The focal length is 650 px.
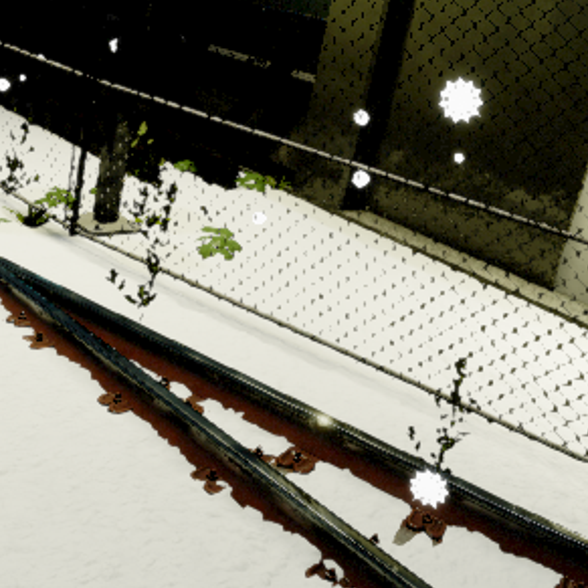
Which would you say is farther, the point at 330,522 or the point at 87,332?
the point at 87,332

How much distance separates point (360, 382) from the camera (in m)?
4.60

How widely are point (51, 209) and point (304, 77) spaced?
4930 mm

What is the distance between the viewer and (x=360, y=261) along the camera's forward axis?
24.2 feet

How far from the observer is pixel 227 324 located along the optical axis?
5122mm

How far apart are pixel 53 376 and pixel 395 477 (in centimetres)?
198

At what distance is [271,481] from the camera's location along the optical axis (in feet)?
10.4

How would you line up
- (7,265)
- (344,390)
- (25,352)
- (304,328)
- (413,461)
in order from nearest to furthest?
(413,461), (25,352), (344,390), (7,265), (304,328)

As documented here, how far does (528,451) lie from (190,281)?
9.89ft

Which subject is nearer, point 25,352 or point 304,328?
point 25,352

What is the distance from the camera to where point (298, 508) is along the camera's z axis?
308cm

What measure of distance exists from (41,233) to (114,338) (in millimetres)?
2214

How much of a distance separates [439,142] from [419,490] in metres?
5.98

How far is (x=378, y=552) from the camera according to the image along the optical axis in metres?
2.86

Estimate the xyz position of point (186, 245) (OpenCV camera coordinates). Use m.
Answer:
(-1.03, -0.52, 6.80)

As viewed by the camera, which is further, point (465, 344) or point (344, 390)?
point (465, 344)

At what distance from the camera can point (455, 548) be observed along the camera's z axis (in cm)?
313

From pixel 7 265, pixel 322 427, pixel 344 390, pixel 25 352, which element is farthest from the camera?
pixel 7 265

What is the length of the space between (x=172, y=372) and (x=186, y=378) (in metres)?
0.10

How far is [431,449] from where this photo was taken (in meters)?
3.88

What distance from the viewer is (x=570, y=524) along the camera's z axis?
11.1ft

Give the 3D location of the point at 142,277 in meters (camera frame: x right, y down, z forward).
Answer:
(-1.21, -0.17, 5.69)

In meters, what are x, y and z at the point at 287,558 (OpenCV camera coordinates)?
(0.01, 1.10, 2.99)
